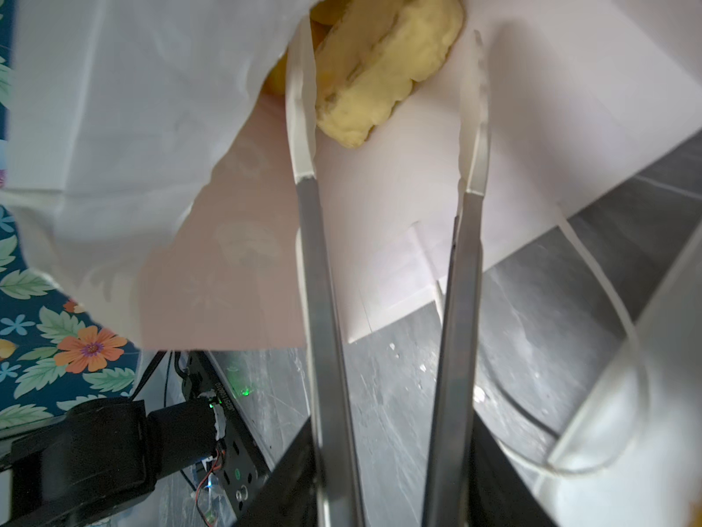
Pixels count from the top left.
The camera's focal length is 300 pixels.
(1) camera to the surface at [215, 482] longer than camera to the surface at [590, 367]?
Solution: Yep
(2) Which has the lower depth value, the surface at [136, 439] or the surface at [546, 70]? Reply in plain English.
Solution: That's the surface at [546, 70].
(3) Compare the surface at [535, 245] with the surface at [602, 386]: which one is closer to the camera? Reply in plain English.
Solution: The closer one is the surface at [602, 386].
